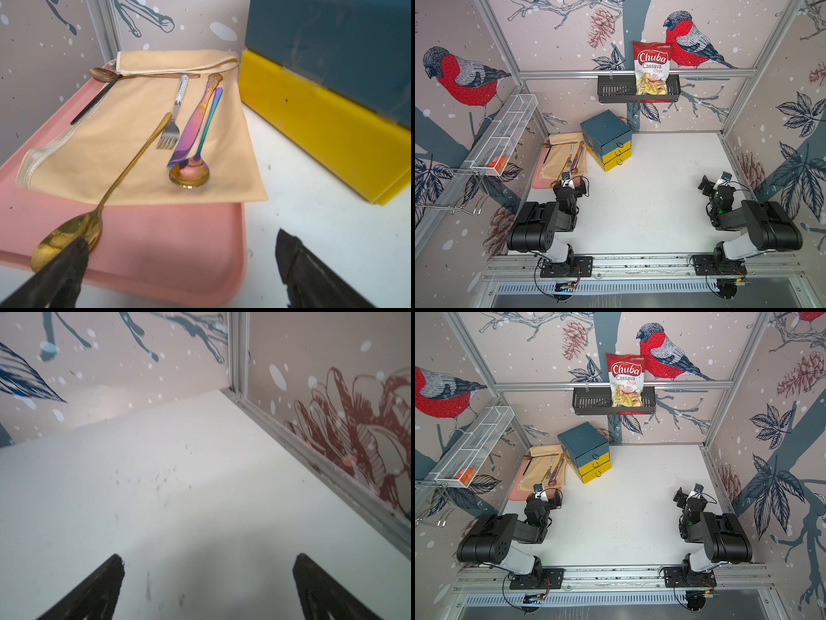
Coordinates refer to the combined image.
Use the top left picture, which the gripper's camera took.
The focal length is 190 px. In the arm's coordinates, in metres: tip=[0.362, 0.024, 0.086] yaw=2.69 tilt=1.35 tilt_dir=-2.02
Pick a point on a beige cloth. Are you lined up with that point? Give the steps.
Beige cloth: at (117, 144)
Spot straight below the gripper: (185, 288)
Error right in the image: about -0.083 m
Error up in the image: about 0.140 m
Image right, in the arm's axes = (cos(yaw), sin(yaw)) = (cos(2.69), sin(2.69)) = (-0.900, 0.436)
Image up, in the arm's axes = (-sin(yaw), cos(yaw)) = (-0.436, -0.900)
Move = error right * image right + error up * image up = -0.083 * (-0.900, 0.436) + 0.140 * (-0.436, -0.900) = (0.014, -0.162) m
Goal = tip + move = (0.362, 0.024) + (0.014, -0.162) = (0.376, -0.138) m
Length of the move = sqrt(0.014^2 + (-0.162)^2) = 0.163 m
Lined up (within 0.02 m)? 0.163 >= 0.02, so no
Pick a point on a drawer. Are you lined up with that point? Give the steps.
Drawer: at (340, 90)
Spot straight below the gripper: (185, 288)
Error right in the image: about 0.134 m
Error up in the image: about 0.105 m
Image right, in the arm's axes = (cos(yaw), sin(yaw)) = (cos(2.69), sin(2.69)) = (-0.900, 0.436)
Image up, in the arm's axes = (-sin(yaw), cos(yaw)) = (-0.436, -0.900)
Move = error right * image right + error up * image up = 0.134 * (-0.900, 0.436) + 0.105 * (-0.436, -0.900) = (-0.166, -0.036) m
Goal = tip + move = (0.362, 0.024) + (-0.166, -0.036) = (0.196, -0.012) m
Length of the move = sqrt((-0.166)^2 + (-0.036)^2) = 0.170 m
Lined up (within 0.02 m)? 0.170 >= 0.02, so no
